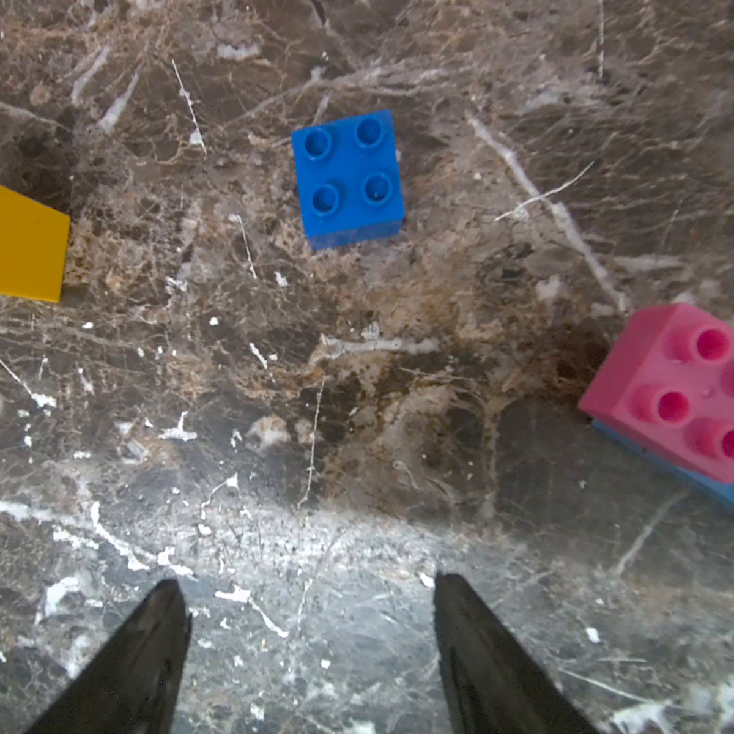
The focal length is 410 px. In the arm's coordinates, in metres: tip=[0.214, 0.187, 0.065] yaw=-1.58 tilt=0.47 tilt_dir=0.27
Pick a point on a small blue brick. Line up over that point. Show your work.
Small blue brick: pixel (346, 151)
Spot straight below the gripper: (334, 509)
Error right in the image ≈ 0.005 m
Error up in the image ≈ 0.112 m
Image right, in the arm's axes = (cos(yaw), sin(yaw)) = (cos(-1.58), sin(-1.58)) = (-0.009, -1.000)
Image up, in the arm's axes = (-sin(yaw), cos(yaw)) = (1.000, -0.009)
Move = error right · image right + error up · image up = 0.005 · (-0.009, -1.000) + 0.112 · (1.000, -0.009) = (0.112, -0.006) m
New position = tip + move = (0.214, 0.187) + (0.112, -0.006) = (0.326, 0.181) m
Length of the move = √(0.112² + (-0.006)²) = 0.112 m
Lined up before moving (within 0.02 m)? 0.112 ≥ 0.02, so no
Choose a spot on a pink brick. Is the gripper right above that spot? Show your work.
Pink brick: pixel (693, 388)
Spot straight below the gripper: (334, 509)
Error right in the image ≈ 0.093 m
Error up in the image ≈ 0.046 m
Image right, in the arm's axes = (cos(yaw), sin(yaw)) = (cos(-1.58), sin(-1.58)) = (-0.009, -1.000)
Image up, in the arm's axes = (-sin(yaw), cos(yaw)) = (1.000, -0.009)
Move = error right · image right + error up · image up = 0.093 · (-0.009, -1.000) + 0.046 · (1.000, -0.009) = (0.045, -0.093) m
New position = tip + move = (0.214, 0.187) + (0.045, -0.093) = (0.259, 0.094) m
Length of the move = √(0.045² + (-0.093)²) = 0.103 m
Lined up (within 0.02 m)? 0.103 ≥ 0.02, so no
